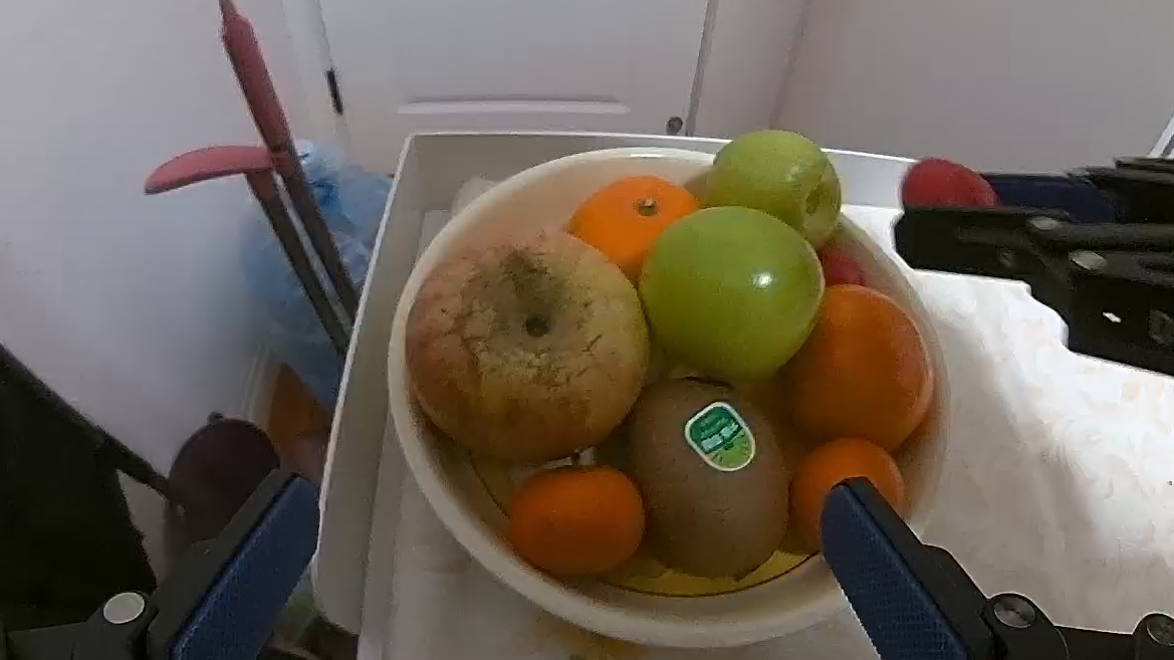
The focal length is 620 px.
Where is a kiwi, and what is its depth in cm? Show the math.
Pixel: (702, 453)
Opposite edges: (641, 493), (782, 457)
Size in pixels = sqrt((782 - 641)**2 + (493 - 457)**2) = 146 px
Real size ~ 4.2 cm
Depth = focal length * real size / size in pixels = 620 * 4.2 / 146 = 17.8 cm
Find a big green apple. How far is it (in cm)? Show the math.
Pixel: (729, 285)
Opposite edges: (650, 251), (810, 331)
Size in pixels = sqrt((810 - 650)**2 + (331 - 251)**2) = 179 px
Real size ~ 5.4 cm
Depth = focal length * real size / size in pixels = 620 * 5.4 / 179 = 18.7 cm
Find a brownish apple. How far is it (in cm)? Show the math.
Pixel: (528, 336)
Opposite edges: (408, 374), (647, 326)
Size in pixels = sqrt((647 - 408)**2 + (374 - 326)**2) = 244 px
Real size ~ 7.0 cm
Depth = focal length * real size / size in pixels = 620 * 7.0 / 244 = 17.8 cm
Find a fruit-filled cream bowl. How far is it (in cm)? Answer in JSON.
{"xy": [646, 599], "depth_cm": 16.5}
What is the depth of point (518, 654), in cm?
16.2
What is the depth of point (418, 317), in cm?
17.3
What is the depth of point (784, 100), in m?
1.162
